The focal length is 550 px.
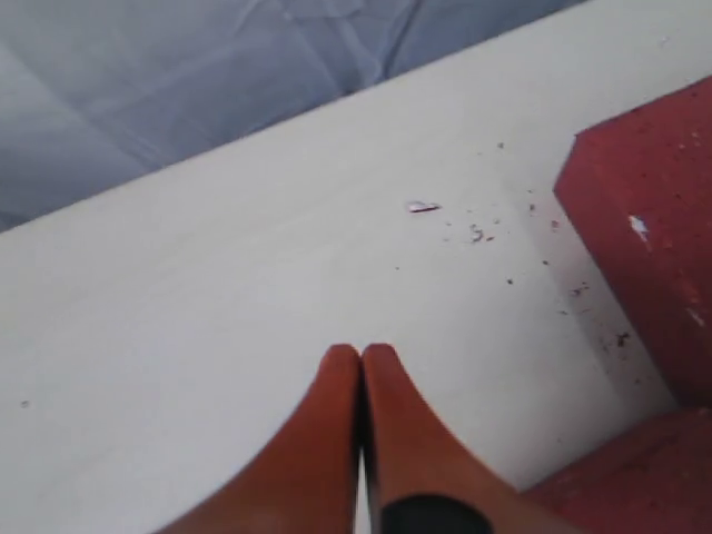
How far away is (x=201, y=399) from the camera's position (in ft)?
0.76

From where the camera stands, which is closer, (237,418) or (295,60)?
(237,418)

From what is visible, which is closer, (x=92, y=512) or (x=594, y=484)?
(x=594, y=484)

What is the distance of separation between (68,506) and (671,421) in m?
0.23

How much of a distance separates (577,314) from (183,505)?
17.4 cm

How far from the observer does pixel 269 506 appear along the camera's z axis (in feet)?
0.21

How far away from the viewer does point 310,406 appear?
0.09m

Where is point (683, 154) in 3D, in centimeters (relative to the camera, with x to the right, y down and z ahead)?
(11.2, -3.0, 18.8)

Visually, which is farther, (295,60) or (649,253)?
(295,60)

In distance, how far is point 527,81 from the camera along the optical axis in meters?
0.27

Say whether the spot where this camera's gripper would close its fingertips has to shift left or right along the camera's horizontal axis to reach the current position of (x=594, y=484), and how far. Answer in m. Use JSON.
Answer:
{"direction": "right", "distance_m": 0.074}

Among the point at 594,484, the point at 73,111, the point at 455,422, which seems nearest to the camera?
the point at 594,484

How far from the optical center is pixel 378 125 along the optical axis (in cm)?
26.9

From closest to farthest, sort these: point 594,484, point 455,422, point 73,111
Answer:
point 594,484
point 455,422
point 73,111

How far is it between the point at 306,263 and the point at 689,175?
5.94 inches

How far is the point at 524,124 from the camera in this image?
0.26 meters

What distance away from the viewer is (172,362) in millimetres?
240

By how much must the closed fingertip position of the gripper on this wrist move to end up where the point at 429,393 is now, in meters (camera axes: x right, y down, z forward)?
(0.029, 0.028, 0.100)

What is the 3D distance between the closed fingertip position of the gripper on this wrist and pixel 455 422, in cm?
10.9

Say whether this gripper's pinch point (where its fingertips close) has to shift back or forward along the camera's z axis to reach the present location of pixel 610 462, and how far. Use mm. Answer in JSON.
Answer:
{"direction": "forward", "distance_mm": 65}

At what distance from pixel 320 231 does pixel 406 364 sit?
0.235 ft

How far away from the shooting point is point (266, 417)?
22.5cm

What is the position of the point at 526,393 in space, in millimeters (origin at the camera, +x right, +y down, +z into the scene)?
(67, 59, 214)

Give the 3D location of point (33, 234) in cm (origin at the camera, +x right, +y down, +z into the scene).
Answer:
(-15.9, -0.4, 27.5)

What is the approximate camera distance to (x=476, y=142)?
257 millimetres

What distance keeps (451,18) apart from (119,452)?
260 mm

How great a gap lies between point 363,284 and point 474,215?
5.8 centimetres
